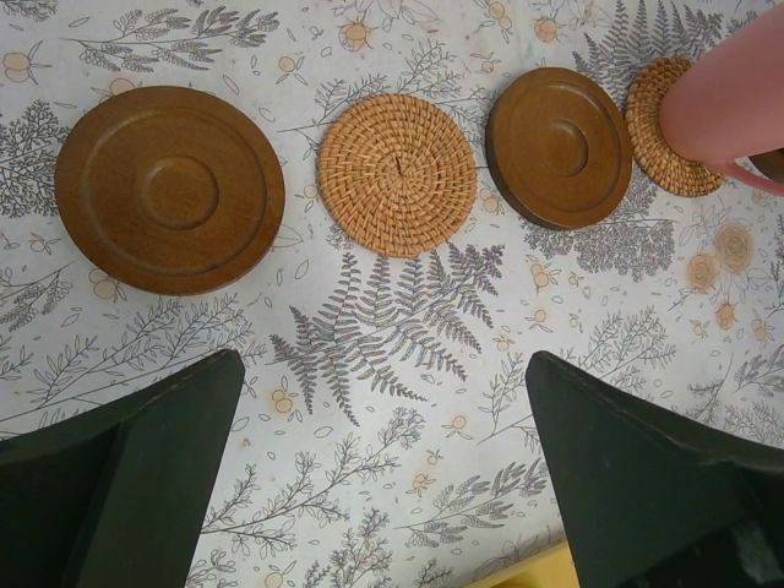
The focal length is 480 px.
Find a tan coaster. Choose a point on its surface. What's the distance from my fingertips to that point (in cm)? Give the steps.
Where the fingertips would meet: pixel (382, 360), depth ≈ 14.9 cm
Tan coaster: pixel (396, 159), depth ≈ 28.5 cm
Forward = object depth - fingertip depth = 28.5 - 14.9 = 13.6 cm
Right of the fingertips ≈ 0.4 cm
Down from the fingertips ≈ -10.3 cm
Total distance = √(forward² + right² + down²) = √(13.6² + 0.4² + (-10.3)²) = 17.1 cm
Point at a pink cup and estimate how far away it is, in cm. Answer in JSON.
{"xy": [723, 113], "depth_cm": 29.6}
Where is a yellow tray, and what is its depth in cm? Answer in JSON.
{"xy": [551, 569], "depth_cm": 30.0}
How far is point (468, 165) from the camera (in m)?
0.296
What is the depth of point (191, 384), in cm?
11.3
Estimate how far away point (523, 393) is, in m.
0.305
